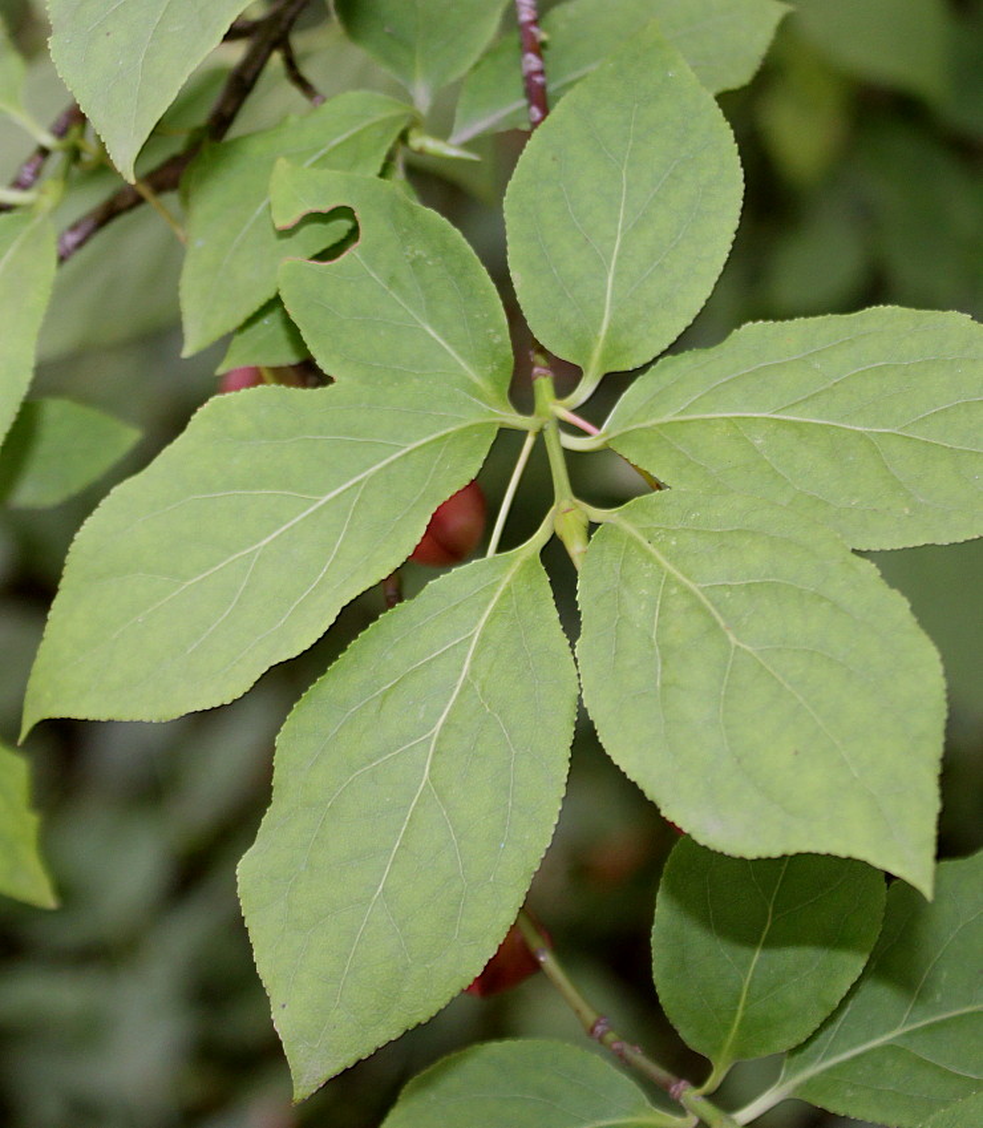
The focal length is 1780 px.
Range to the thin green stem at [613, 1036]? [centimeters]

24.0

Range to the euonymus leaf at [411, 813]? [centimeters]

20.3

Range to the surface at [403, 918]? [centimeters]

20.1

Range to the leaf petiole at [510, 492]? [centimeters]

22.6

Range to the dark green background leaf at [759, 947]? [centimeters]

23.0

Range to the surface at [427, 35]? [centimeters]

26.9

